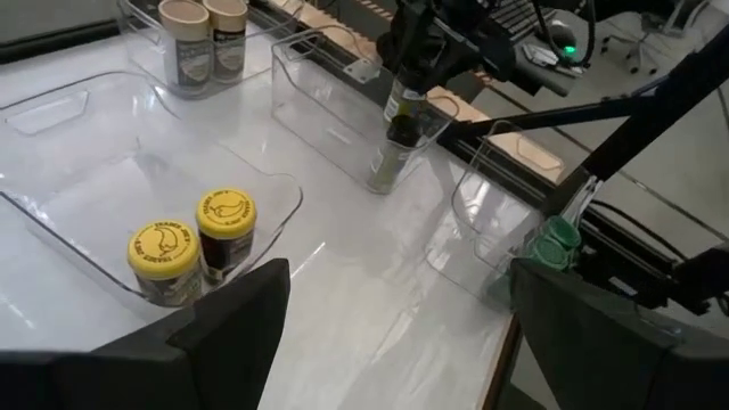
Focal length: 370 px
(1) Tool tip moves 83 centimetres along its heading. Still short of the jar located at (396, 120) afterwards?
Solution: no
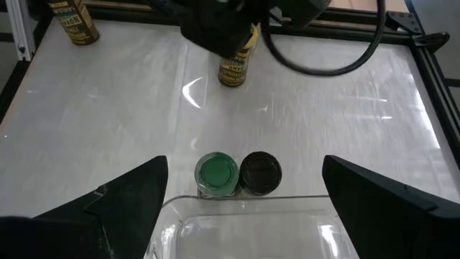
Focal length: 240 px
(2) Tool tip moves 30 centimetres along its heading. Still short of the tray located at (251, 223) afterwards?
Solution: no
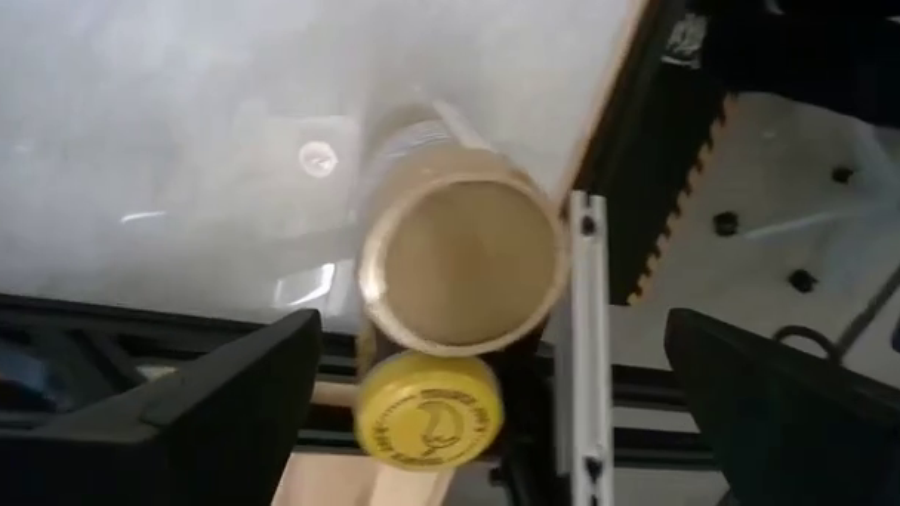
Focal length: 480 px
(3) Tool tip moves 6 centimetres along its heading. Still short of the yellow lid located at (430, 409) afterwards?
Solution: no
